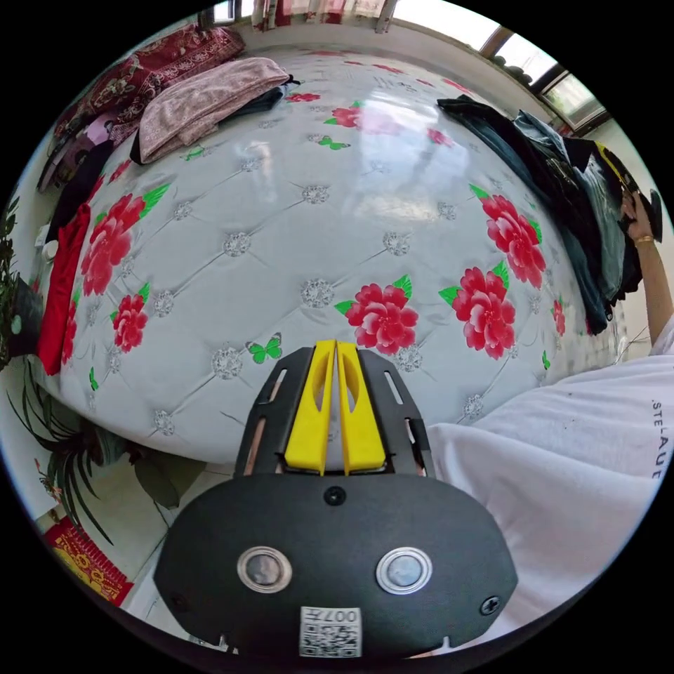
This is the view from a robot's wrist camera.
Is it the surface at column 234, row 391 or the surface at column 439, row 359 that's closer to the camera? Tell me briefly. The surface at column 234, row 391 is closest.
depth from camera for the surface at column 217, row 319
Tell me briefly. About 193 mm.
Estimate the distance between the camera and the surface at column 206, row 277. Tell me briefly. The surface at column 206, row 277 sits about 195 mm away.
